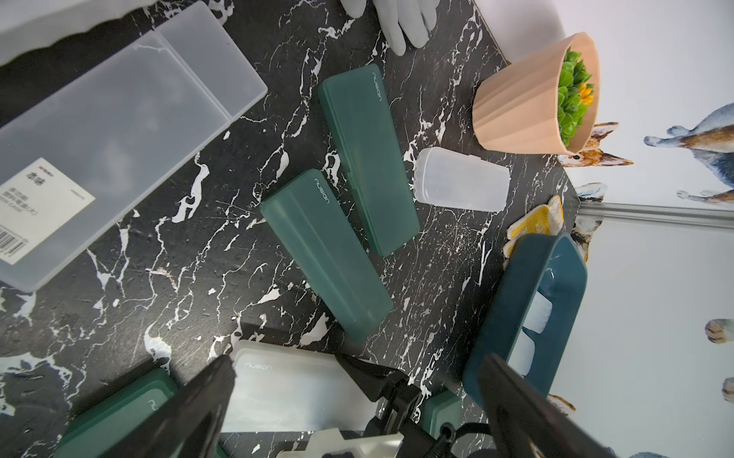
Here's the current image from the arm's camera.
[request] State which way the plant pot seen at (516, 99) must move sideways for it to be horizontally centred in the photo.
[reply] left
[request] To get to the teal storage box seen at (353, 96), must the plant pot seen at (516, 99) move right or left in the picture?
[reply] left
